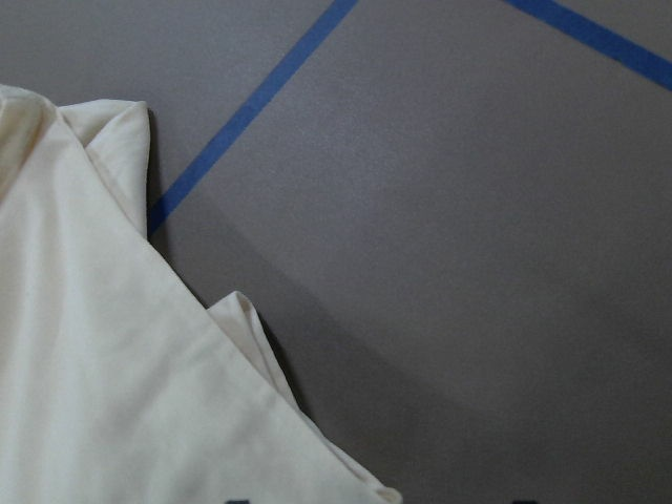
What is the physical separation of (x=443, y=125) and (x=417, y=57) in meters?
0.04

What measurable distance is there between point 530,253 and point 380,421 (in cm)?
8.2

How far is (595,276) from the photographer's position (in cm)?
16.8

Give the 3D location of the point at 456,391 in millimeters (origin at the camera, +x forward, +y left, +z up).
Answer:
(172, -42, -50)

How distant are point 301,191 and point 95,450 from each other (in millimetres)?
131

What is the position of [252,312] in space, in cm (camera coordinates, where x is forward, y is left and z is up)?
(19.8, 3.5, -2.5)

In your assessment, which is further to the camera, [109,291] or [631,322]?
[109,291]

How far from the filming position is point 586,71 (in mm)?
187

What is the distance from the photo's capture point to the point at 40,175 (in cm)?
23.6

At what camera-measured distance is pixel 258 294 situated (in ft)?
0.66

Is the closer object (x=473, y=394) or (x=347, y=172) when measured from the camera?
(x=473, y=394)

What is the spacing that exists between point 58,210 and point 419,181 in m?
0.17

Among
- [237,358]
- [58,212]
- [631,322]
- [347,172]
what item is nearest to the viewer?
[631,322]

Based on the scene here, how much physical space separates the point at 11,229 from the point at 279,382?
156 millimetres

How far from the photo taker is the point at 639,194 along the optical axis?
17.1 centimetres

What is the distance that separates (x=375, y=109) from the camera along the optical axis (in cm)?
20.7

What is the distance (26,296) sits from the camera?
0.22 m

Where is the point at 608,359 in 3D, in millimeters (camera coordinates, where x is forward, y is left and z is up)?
(161, -90, -36)

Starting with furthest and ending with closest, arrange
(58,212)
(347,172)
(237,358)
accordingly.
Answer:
(58,212), (347,172), (237,358)

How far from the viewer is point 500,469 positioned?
0.532 ft

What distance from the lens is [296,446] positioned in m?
0.17

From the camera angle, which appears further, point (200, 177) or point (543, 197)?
point (200, 177)

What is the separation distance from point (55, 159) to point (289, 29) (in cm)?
13.0
